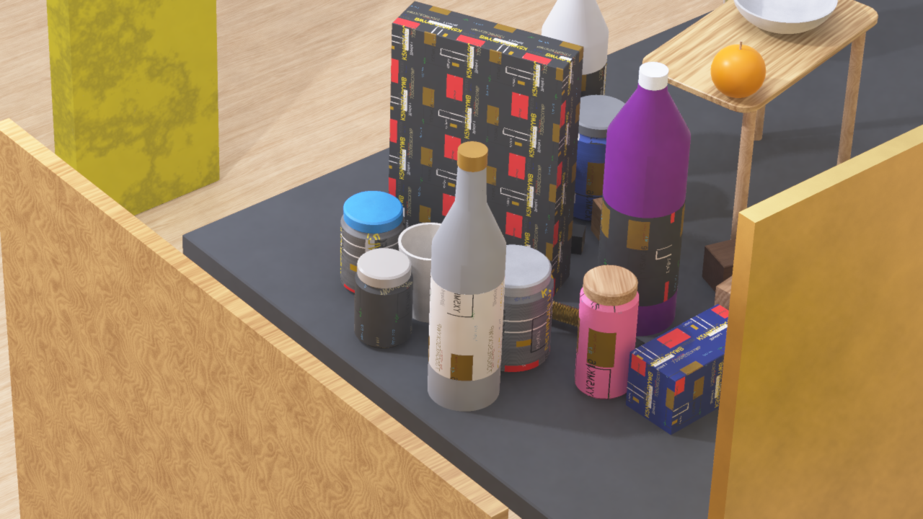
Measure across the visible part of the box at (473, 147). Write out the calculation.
True size ≈ 20.9 cm
Endpoints: (389, 142), (576, 154)
Size in pixels = √((576 - 389)² + (154 - 142)²) = 187 px
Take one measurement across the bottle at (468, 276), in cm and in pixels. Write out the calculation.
True size ≈ 7.5 cm
Endpoints: (430, 275), (504, 277)
Size in pixels = √((504 - 430)² + (277 - 275)²) = 74 px
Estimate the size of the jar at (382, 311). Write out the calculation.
True size ≈ 10.6 cm
Endpoints: (382, 347), (384, 248)
Size in pixels = √((384 - 382)² + (347 - 248)²) = 99 px
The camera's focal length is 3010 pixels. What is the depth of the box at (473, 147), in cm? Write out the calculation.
Distance from the camera = focal length × true size / size in pixels = 3010 × 20.9 / 187 = 336.4 cm
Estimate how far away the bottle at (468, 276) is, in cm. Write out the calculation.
Distance from the camera = focal length × true size / size in pixels = 3010 × 7.5 / 74 = 305.1 cm
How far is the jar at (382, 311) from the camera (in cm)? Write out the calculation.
Distance from the camera = focal length × true size / size in pixels = 3010 × 10.6 / 99 = 322.3 cm
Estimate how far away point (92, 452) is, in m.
3.232
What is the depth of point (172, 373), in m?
3.020
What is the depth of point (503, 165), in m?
3.230
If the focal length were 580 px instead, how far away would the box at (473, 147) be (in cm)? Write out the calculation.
Distance from the camera = focal length × true size / size in pixels = 580 × 20.9 / 187 = 64.8 cm
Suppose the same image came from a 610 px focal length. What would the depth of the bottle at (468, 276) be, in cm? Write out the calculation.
Distance from the camera = focal length × true size / size in pixels = 610 × 7.5 / 74 = 61.8 cm
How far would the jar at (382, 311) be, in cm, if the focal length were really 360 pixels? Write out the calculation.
Distance from the camera = focal length × true size / size in pixels = 360 × 10.6 / 99 = 38.5 cm
